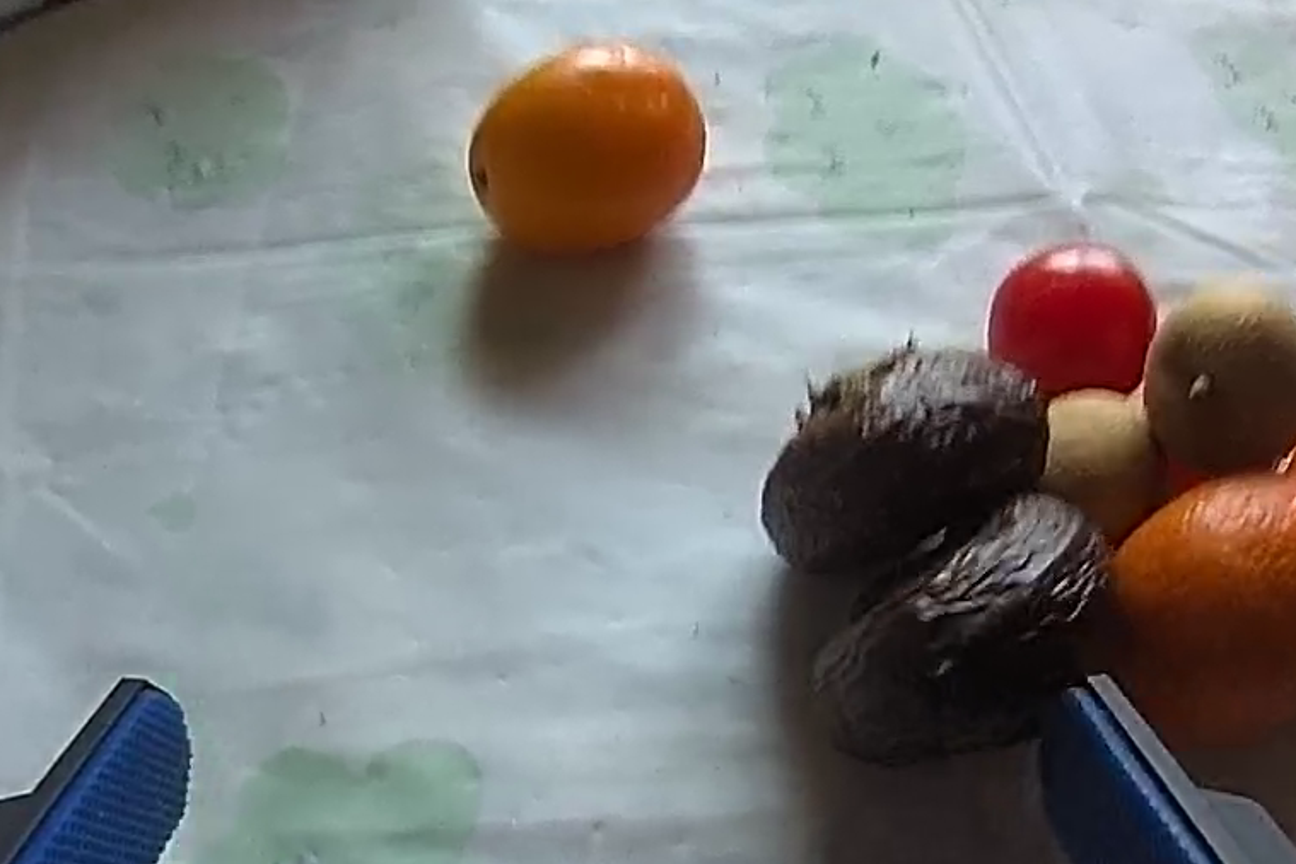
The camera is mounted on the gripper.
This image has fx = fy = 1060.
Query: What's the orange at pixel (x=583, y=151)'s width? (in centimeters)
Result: Roughly 4.4cm.
